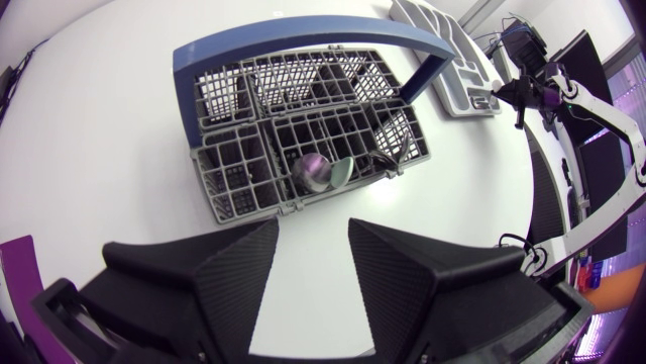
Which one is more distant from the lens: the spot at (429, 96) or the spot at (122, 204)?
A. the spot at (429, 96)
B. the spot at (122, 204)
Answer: A
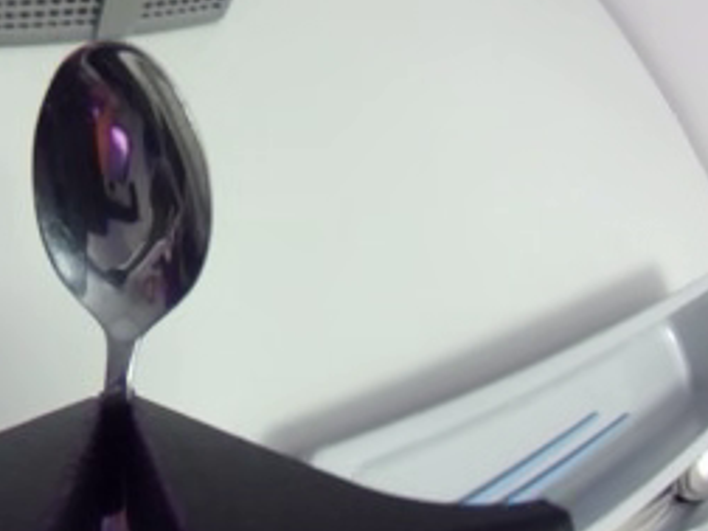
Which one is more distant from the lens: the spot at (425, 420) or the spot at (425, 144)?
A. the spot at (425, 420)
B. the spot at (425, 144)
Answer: B
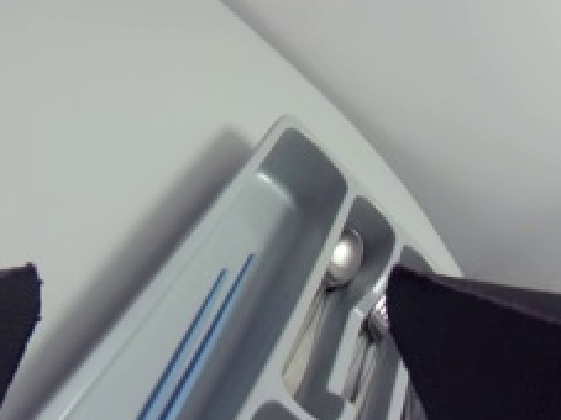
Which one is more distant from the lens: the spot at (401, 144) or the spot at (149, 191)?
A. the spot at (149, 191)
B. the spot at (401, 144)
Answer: B
